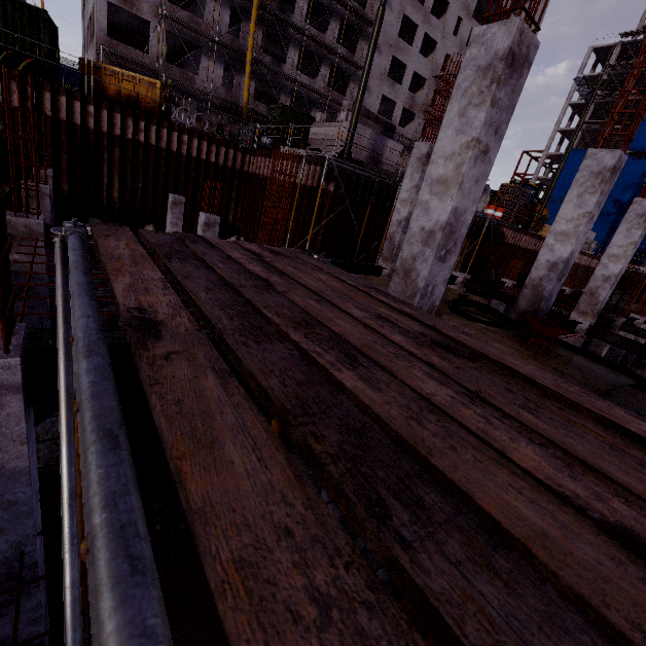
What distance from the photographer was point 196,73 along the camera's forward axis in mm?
31122

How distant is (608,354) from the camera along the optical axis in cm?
1858

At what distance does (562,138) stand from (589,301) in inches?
2714

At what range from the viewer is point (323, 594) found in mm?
371

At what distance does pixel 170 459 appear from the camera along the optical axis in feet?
1.68

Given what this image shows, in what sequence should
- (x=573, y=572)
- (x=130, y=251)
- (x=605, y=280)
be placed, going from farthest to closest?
(x=605, y=280)
(x=130, y=251)
(x=573, y=572)

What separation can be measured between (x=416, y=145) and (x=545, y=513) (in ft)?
40.0

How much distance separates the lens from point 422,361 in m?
1.07

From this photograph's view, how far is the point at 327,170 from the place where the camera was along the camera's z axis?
45.9 ft

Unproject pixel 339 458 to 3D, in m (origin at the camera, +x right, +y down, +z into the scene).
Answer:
(0.03, 0.23, 0.55)

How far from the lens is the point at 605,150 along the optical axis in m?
7.01

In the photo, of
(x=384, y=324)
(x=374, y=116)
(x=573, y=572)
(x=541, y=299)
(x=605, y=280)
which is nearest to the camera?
(x=573, y=572)

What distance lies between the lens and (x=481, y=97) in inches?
161

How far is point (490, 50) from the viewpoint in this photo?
4.00 meters

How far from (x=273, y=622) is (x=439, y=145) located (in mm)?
5323

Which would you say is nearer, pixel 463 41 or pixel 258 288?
pixel 258 288

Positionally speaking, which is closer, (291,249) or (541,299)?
(291,249)

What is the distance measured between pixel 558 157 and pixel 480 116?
74461 mm

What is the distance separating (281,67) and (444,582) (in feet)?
136

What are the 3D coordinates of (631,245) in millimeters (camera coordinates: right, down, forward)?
(9775, -2455, 10395)

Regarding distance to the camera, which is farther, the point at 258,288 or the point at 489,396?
the point at 258,288

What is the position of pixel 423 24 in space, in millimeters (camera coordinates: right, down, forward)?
(11976, -35653, 39383)

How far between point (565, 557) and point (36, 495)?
172 inches
